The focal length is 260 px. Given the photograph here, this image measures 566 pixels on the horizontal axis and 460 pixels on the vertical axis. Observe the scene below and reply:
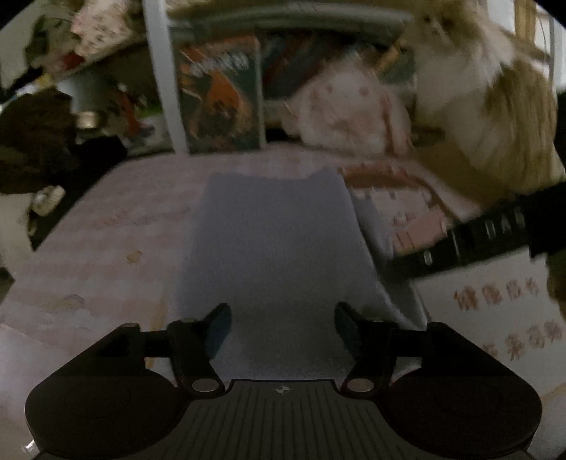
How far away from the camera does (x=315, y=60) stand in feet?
1.537

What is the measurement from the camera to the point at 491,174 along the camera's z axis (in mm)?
306

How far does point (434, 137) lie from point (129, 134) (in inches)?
29.96

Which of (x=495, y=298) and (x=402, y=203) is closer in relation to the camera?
(x=495, y=298)

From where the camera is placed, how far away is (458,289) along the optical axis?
0.677 ft

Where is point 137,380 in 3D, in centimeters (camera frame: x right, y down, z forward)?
(-3.9, 3.8, 5.6)

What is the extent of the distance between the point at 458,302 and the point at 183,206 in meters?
0.358

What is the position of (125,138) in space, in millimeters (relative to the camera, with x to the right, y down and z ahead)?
(-426, -280, 589)

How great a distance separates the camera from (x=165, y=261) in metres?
0.276

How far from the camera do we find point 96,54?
1.422ft

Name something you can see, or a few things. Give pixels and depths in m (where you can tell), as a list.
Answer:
- lavender cloth (275, 248)
- printed bedsheet (98, 241): 0.320 m

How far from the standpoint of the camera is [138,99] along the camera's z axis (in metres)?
0.598

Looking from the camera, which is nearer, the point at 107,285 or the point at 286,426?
the point at 286,426

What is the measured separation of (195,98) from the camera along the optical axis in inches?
18.19

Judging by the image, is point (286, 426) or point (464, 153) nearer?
point (286, 426)

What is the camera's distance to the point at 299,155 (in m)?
0.435

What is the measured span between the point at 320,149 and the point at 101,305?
41.3cm

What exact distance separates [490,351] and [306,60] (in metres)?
0.592
